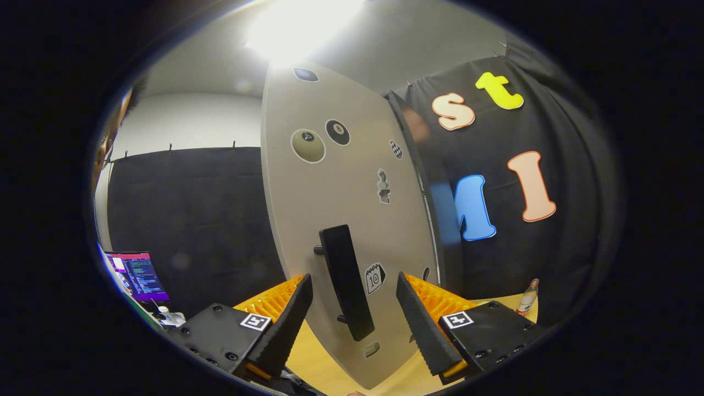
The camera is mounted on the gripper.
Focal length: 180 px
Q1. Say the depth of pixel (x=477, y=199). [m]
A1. About 0.621 meters

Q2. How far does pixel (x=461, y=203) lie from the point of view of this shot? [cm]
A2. About 67.2 centimeters

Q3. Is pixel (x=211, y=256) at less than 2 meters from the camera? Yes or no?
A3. Yes

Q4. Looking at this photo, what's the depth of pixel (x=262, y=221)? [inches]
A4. About 39.4 inches

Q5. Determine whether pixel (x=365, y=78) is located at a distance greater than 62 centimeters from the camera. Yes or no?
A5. Yes

